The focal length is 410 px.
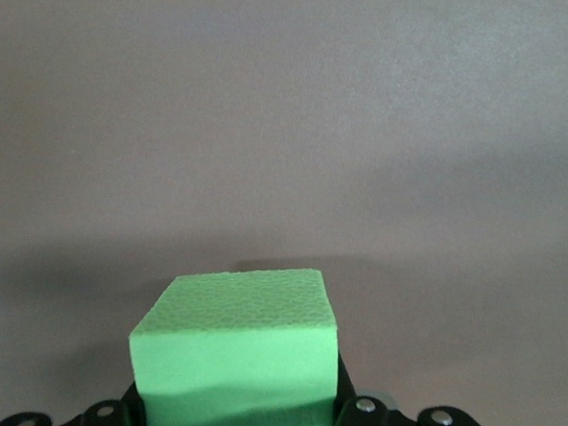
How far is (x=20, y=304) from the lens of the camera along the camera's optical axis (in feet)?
0.69

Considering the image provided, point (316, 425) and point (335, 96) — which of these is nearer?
point (316, 425)

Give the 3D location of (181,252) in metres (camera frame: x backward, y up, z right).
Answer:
(-0.207, -0.020, -0.053)

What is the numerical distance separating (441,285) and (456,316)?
19mm

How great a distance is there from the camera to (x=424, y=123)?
20.3 cm

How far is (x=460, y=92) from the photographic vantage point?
0.20 metres

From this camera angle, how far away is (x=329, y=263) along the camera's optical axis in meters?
0.21

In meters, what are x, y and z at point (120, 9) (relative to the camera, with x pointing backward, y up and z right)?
(-0.197, 0.100, -0.081)

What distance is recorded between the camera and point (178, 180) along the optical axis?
203 mm

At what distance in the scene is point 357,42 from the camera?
0.20 metres

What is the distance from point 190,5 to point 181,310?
15.1 centimetres

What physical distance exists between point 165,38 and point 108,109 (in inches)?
1.79

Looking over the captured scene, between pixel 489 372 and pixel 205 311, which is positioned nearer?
pixel 205 311

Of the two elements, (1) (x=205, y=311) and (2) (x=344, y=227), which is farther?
(2) (x=344, y=227)

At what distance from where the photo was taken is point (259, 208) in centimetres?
20.5

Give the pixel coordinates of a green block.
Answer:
[235,357]

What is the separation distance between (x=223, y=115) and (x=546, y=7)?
16.5cm

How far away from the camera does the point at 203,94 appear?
20.0 centimetres
